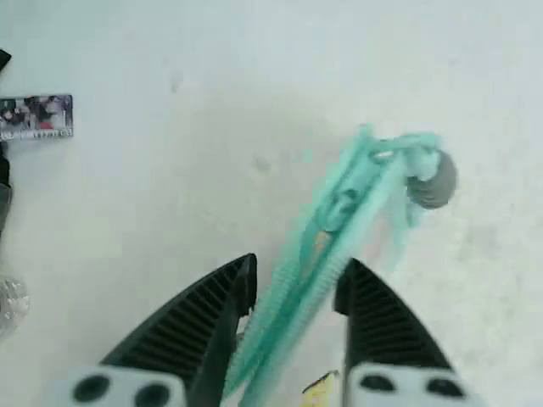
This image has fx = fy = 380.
(1) Quick one: depth of pixel (485, 116)? Tell me briefly.
Solution: Close to 289 millimetres.
(2) Depth reading at the small printed card at (35, 118)? Tell me briefly.
Solution: It's about 409 millimetres away.
(3) Of pixel (64, 295) and pixel (147, 352), which lies nearer to the camera? Tell me briefly.
Solution: Pixel (147, 352) is closer.
(4) Tell which is farther away: pixel (231, 312) or pixel (71, 43). Tell me briefly.
Solution: That's pixel (71, 43).
(5) How much farther away does pixel (138, 25) sit than pixel (495, 70)? Tell me briefly.
Solution: I'd say 109 millimetres.
